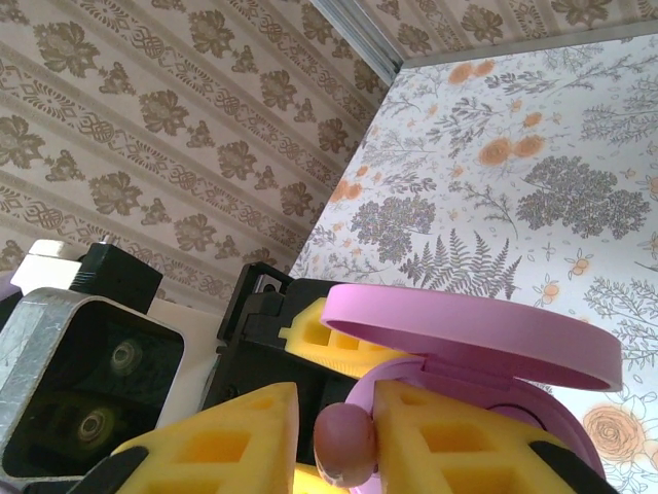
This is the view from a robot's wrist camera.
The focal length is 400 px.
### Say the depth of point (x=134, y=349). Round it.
From the viewpoint of this photo, point (x=134, y=349) is 4 in away.

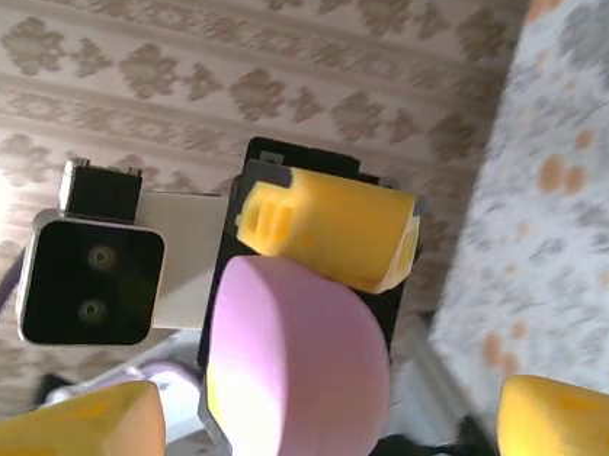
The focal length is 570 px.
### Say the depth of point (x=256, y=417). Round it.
From the viewpoint of this photo, point (x=256, y=417) is 4 in away.

